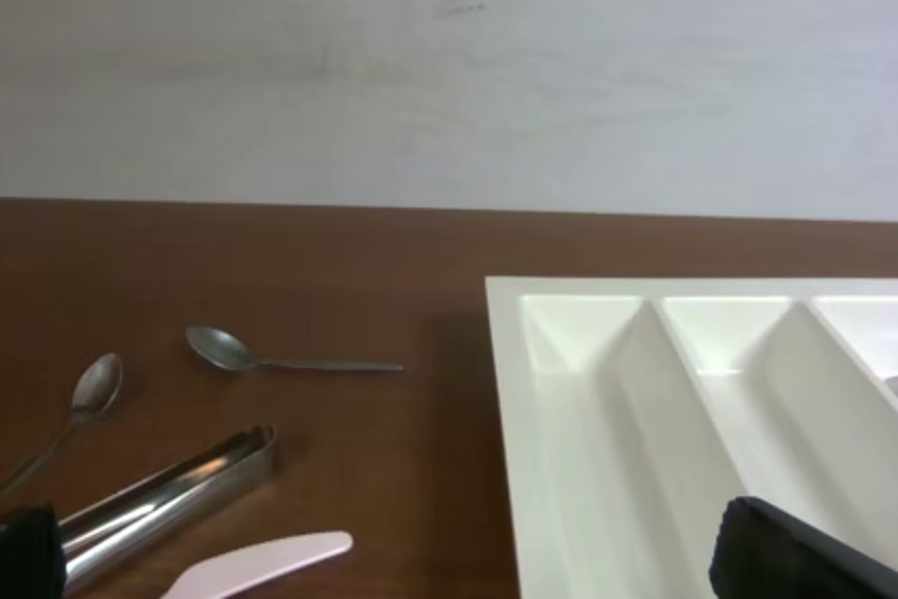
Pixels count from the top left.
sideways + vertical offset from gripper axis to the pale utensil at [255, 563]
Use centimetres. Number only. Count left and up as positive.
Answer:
5.8, -16.1
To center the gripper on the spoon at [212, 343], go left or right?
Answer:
left
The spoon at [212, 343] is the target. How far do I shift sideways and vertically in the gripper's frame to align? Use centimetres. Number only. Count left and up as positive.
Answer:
11.0, -14.0
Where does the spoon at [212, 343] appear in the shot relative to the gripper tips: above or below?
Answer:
above
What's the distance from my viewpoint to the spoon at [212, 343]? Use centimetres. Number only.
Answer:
42.2
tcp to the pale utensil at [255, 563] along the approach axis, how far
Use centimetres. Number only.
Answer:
14.4
